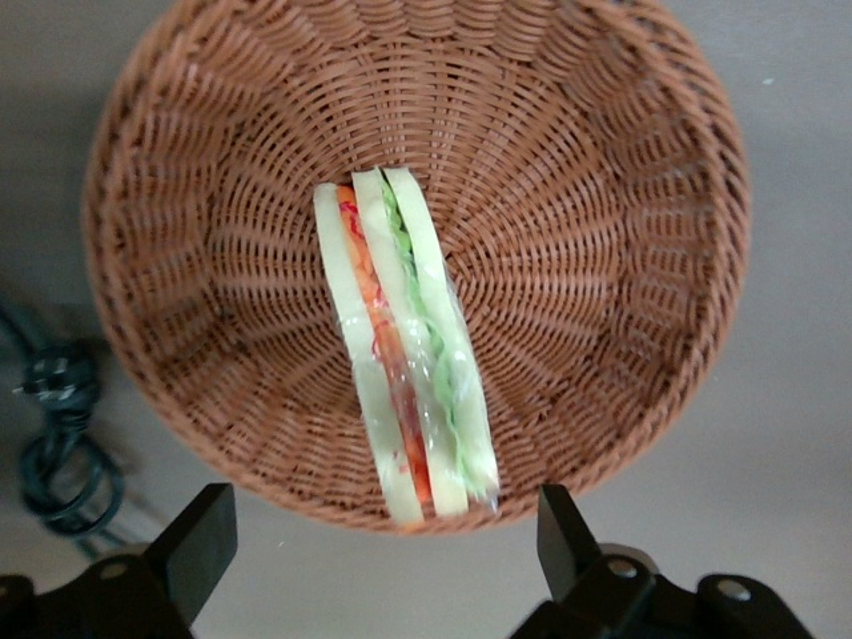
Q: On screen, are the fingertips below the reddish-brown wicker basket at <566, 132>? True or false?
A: True.
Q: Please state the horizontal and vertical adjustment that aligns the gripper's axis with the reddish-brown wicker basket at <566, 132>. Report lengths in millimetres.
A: 77 millimeters right, 129 millimeters up.
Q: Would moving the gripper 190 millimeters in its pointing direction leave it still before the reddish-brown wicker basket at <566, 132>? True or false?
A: False.
